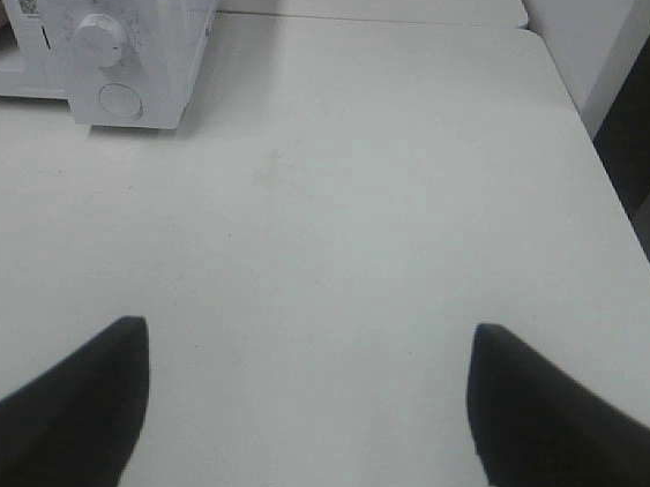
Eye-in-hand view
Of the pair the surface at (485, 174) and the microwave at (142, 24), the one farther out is the surface at (485, 174).
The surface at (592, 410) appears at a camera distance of 92 mm.
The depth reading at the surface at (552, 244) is 473 mm.
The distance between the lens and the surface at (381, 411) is 374 mm.
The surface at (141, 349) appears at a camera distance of 109 mm.
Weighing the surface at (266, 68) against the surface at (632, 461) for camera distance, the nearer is the surface at (632, 461).
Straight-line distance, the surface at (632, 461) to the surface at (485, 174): 465 mm.
